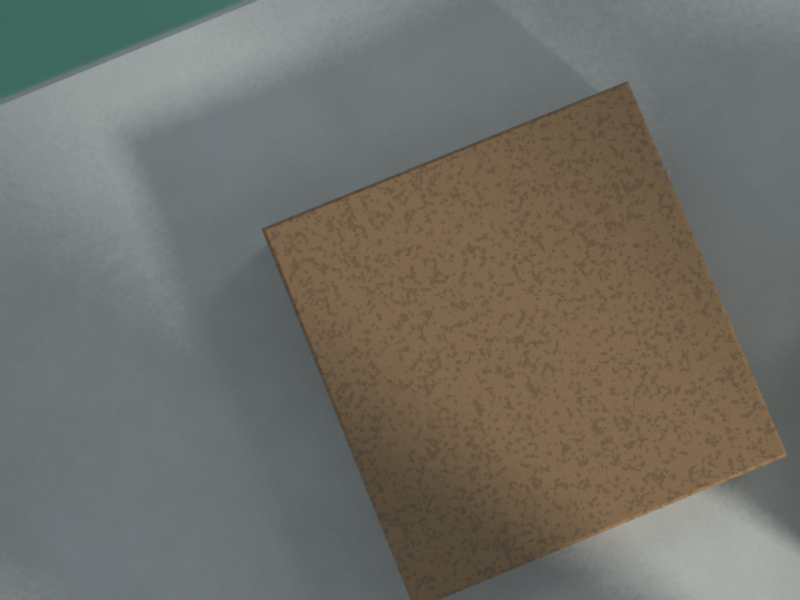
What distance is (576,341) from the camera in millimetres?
269

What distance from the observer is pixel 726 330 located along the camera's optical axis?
0.883ft

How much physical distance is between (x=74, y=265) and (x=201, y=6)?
1010mm

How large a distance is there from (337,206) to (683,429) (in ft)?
0.299

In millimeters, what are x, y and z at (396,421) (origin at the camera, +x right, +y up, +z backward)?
(-1, -27, -268)

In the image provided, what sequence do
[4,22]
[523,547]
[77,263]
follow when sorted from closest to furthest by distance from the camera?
[523,547]
[77,263]
[4,22]

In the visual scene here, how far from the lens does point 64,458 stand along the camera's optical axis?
28.9 cm

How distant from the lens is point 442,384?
268mm

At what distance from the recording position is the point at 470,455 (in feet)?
0.876

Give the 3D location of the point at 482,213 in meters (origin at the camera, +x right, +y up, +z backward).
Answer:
(0.018, 0.019, -0.271)

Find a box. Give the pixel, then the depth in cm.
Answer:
(522,344), 26.9 cm

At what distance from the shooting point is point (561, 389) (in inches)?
10.56

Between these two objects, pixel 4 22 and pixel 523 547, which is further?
pixel 4 22

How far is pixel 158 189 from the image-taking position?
293mm

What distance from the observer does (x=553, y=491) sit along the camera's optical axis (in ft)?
0.875

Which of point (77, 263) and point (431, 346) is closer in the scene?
point (431, 346)

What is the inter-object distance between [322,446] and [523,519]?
5.3cm

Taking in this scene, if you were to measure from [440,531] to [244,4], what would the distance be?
135 millimetres
